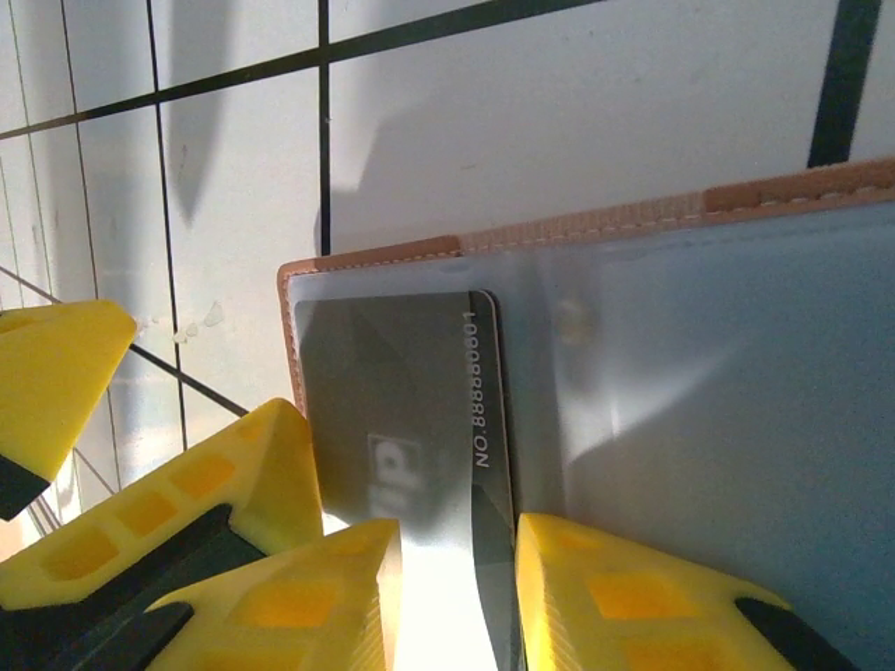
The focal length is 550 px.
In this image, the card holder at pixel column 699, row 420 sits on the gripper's right.
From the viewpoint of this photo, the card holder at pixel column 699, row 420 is 7 cm away.
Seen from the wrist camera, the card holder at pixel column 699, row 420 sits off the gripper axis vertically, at 3 cm up.
